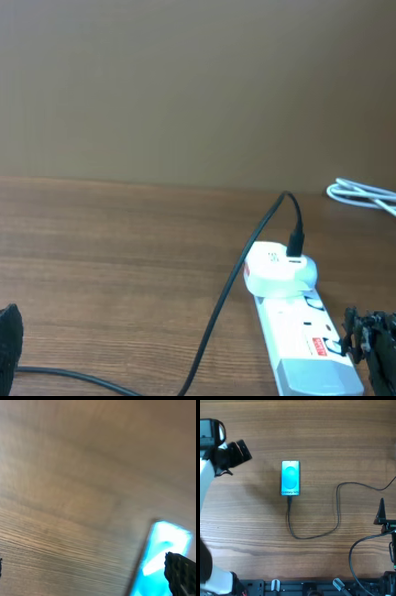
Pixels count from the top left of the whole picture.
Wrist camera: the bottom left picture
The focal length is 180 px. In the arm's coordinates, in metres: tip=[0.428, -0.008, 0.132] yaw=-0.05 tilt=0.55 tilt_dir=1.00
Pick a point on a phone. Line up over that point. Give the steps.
Phone: at (159, 556)
Spot straight below the gripper: (53, 525)
Error right in the image ≈ 0.167 m
Error up in the image ≈ -0.054 m
Image right, in the arm's axes = (cos(yaw), sin(yaw)) = (cos(-0.05), sin(-0.05)) = (0.999, -0.050)
Image up, in the arm's axes = (-sin(yaw), cos(yaw)) = (0.050, 0.999)
Move = error right × image right + error up × image up = 0.167 × (0.999, -0.050) + (-0.054) × (0.050, 0.999) = (0.164, -0.062) m
Goal = tip + move = (0.428, -0.008) + (0.164, -0.062) = (0.592, -0.070) m
Distance to move = √(0.164² + (-0.062)²) = 0.175 m
Lined up before the move (within 0.02 m)? 0.175 ≥ 0.02, so no
